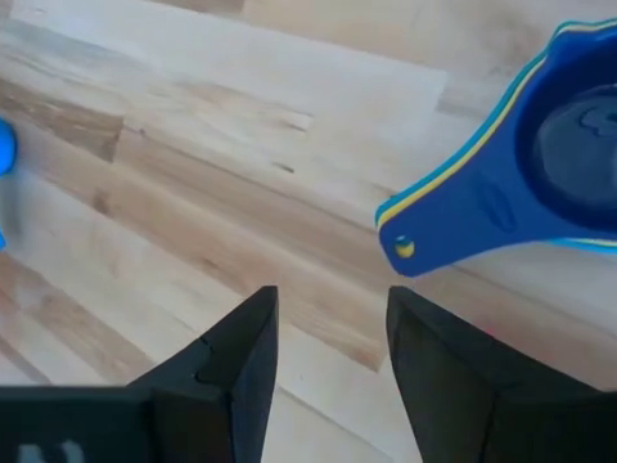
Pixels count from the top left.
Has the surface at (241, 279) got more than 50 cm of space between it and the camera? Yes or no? No
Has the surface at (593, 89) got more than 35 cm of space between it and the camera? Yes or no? No
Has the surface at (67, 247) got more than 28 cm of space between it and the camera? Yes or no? Yes
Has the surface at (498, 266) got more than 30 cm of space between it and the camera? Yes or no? No
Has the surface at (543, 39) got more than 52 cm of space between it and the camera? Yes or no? No
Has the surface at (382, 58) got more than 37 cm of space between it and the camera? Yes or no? No
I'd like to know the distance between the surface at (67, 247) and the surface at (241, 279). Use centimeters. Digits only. 18.8
